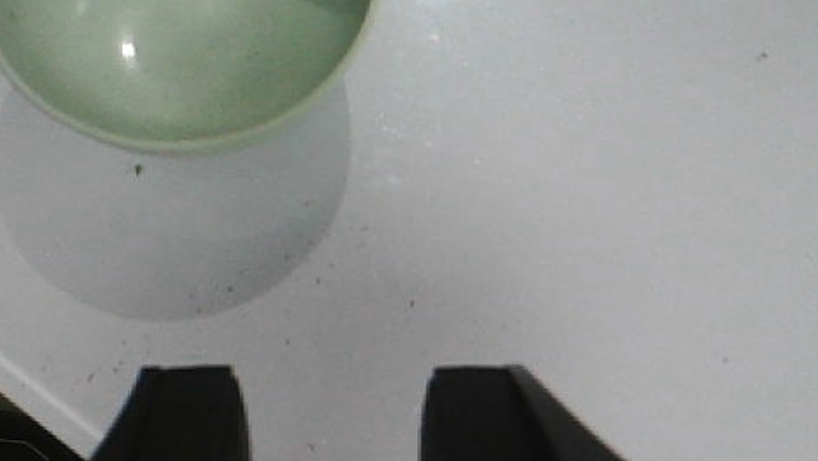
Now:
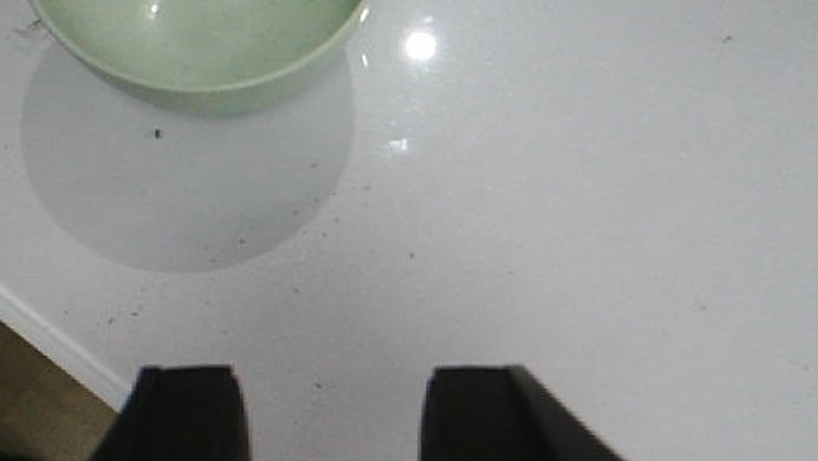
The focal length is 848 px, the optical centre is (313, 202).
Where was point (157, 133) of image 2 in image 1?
[138, 170]
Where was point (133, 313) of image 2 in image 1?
[115, 369]
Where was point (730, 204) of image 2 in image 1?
[756, 245]
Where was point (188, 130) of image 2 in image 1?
[172, 164]
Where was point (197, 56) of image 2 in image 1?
[181, 82]
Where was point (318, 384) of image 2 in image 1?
[310, 446]
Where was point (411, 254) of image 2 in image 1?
[410, 303]
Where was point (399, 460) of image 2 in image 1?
out of view
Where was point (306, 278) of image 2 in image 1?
[298, 330]
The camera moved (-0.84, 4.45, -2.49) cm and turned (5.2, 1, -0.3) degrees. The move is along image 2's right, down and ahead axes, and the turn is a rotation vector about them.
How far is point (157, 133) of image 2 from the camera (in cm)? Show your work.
In image 1: (138, 170)
Lens distortion: small
With the camera's turn undone = (138, 170) rotated by (-5.2, -1, 0.3) degrees = (122, 246)
Parallax in y = 246 - 133 = 113 px
Pixels from centre = 246 - 202 = 44 px
Depth = (focal length · move down - pixels from centre · move ahead) / parallax = (848 · 4.45 - 44 · (-2.49)) / 113 = (3773.6 - (-109.56)) / 113 = 3883.16 / 113 = 34.4 cm
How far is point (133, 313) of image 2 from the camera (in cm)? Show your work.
In image 1: (115, 369)
Lens distortion: small
With the camera's turn undone = (115, 369) rotated by (-5.2, -1, 0.3) degrees = (94, 450)
Parallax in y = 450 - 313 = 137 px
Pixels from centre = 450 - 202 = 248 px
Depth = (focal length · move down - pixels from centre · move ahead) / parallax = (848 · 4.45 - 248 · (-2.49)) / 137 = (3773.6 - (-617.52)) / 137 = 4391.12 / 137 = 32.1 cm
